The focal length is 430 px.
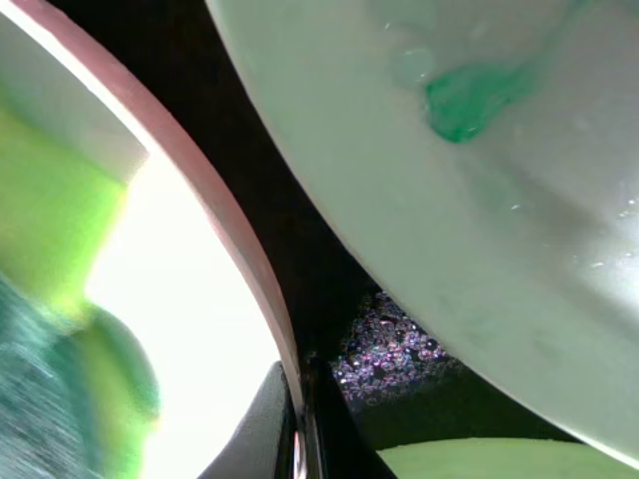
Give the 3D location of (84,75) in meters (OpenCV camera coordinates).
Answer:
(-0.041, -0.029, 0.073)

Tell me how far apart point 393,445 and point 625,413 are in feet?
0.178

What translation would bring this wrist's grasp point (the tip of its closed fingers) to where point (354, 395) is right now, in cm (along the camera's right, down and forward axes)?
(1.5, 0.5, 1.5)

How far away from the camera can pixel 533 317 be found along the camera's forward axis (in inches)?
3.21

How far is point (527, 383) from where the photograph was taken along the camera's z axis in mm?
85

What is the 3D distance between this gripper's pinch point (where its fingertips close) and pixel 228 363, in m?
0.022

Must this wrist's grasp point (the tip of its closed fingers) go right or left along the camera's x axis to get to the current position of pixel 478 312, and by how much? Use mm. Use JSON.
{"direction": "right", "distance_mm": 36}

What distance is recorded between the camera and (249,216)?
87mm

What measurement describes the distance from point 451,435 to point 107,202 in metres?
0.100

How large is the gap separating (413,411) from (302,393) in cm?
3.8

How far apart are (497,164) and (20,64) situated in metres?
0.086

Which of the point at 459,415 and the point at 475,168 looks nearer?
the point at 475,168

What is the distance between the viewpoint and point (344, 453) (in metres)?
0.058

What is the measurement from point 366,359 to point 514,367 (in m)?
0.032

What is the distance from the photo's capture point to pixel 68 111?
0.258 ft

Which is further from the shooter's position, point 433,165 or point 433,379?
point 433,379

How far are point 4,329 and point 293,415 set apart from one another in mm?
92

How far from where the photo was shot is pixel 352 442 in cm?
6.1

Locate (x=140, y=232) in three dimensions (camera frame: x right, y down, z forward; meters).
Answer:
(-0.039, -0.002, 0.091)

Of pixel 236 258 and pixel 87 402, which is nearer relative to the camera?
pixel 236 258

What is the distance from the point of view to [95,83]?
2.89 inches

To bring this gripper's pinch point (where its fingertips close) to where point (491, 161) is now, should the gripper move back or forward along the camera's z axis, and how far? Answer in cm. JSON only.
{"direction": "back", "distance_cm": 2.3}

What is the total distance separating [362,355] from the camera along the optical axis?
10.3 centimetres

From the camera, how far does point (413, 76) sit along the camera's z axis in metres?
0.066

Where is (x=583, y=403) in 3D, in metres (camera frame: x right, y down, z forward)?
(0.051, 0.032, 0.086)
